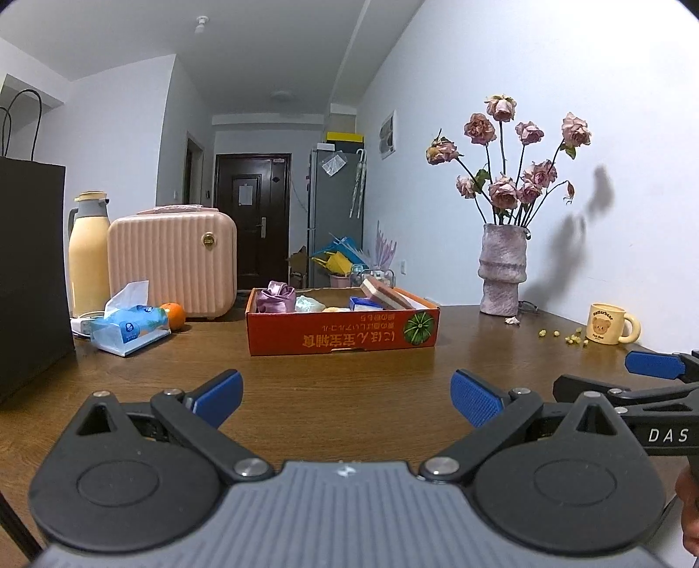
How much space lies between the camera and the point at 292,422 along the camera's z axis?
1.068 ft

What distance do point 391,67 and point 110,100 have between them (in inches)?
104.99

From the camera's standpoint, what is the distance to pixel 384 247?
8.573 feet

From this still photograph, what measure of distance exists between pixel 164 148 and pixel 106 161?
60.1 centimetres

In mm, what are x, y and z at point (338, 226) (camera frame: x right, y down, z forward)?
(-94, -662, 3279)

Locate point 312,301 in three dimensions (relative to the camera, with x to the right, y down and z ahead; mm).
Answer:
(-75, 20, 678)

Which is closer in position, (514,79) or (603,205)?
(603,205)

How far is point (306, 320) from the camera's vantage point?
505mm

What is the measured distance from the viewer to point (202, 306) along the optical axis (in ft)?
2.17

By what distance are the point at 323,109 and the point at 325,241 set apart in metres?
2.23

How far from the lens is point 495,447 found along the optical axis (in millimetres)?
65

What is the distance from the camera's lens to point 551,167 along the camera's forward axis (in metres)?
0.66

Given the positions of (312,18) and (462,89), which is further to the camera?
(312,18)

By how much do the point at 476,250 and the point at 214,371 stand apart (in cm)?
117.6

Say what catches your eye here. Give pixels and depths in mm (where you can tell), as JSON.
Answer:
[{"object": "blue-white pack", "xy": [363, 303]}, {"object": "pink case", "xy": [173, 261], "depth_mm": 629}, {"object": "black bag", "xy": [30, 270]}, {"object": "orange", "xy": [173, 315], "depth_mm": 582}, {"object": "yellow flask", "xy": [90, 253], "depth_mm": 589}, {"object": "pink-striped sponge block", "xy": [387, 294], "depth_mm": 602}]

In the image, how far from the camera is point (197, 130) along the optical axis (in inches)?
137.30

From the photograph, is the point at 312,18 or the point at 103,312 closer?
the point at 103,312

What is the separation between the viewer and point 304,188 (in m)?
4.82
